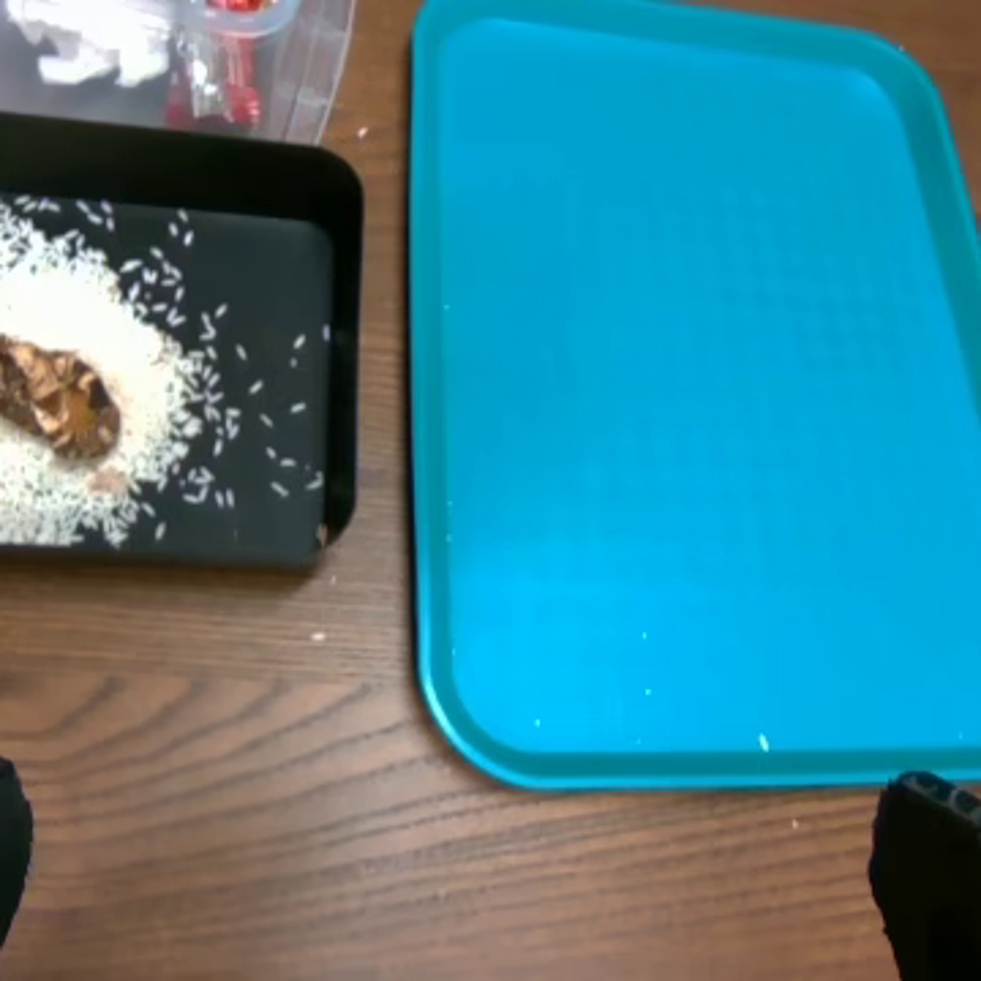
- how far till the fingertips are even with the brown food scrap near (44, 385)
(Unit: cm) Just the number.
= 24.7
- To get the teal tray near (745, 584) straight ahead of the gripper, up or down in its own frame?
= down
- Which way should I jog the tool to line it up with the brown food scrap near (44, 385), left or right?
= left
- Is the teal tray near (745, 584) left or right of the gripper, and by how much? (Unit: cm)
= 12.8 right
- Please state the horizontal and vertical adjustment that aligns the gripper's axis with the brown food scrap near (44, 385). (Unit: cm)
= 15.5 left, 3.9 down
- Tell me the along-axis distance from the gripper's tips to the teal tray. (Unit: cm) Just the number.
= 26.0
